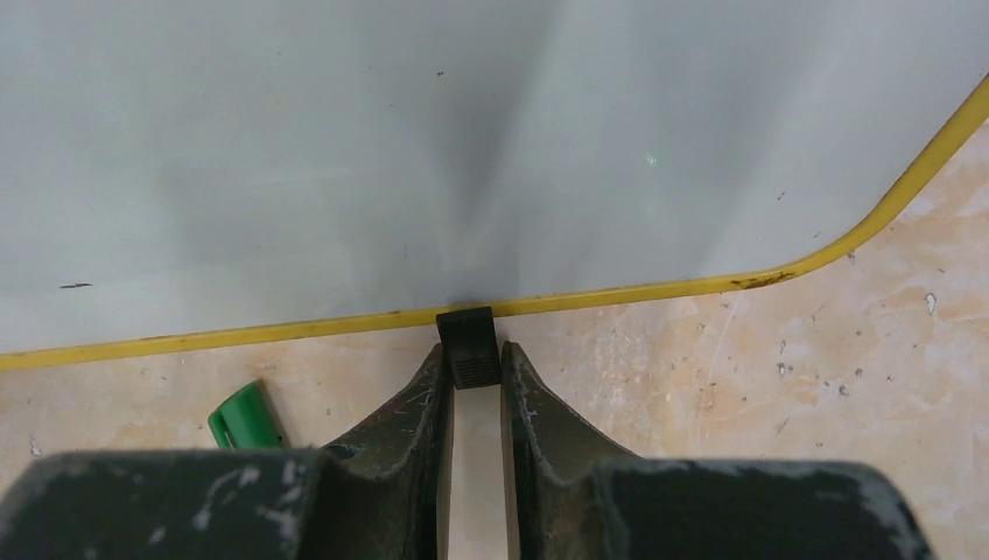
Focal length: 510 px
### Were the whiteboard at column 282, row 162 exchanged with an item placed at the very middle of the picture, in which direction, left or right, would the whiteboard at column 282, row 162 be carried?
right

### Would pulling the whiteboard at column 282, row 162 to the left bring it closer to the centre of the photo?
no

